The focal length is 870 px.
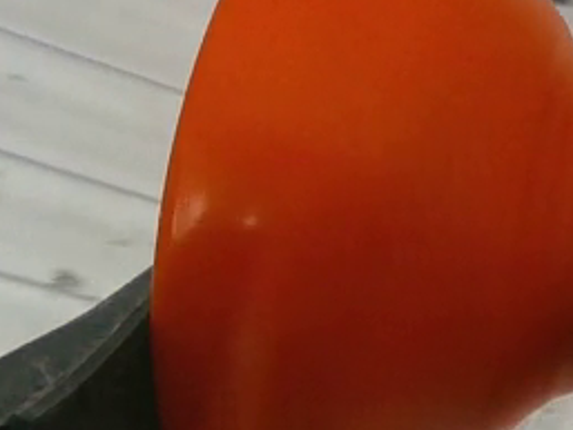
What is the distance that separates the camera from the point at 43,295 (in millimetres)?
263

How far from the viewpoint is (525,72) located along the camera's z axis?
11.8cm

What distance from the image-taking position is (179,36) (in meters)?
0.25

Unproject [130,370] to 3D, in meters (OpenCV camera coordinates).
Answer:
(-0.018, 0.018, 0.106)

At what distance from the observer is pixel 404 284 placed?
0.11 m

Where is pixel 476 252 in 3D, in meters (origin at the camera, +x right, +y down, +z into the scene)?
(0.025, 0.005, 0.113)

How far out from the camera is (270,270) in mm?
106

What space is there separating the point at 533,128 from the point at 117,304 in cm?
6.0

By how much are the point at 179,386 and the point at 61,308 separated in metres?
0.16

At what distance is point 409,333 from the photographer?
11.2 centimetres

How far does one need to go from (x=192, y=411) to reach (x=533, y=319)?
4.6cm

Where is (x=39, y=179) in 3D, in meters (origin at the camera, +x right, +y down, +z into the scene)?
(-0.068, -0.010, 0.255)

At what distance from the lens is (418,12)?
114mm

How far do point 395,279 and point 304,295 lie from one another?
0.01 m

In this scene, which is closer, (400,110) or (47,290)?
(400,110)

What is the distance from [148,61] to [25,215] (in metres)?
0.06

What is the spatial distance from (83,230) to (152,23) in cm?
6.2

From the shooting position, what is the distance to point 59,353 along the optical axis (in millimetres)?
102

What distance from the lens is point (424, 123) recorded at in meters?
0.11

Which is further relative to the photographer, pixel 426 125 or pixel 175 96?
pixel 175 96

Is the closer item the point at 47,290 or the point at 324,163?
the point at 324,163
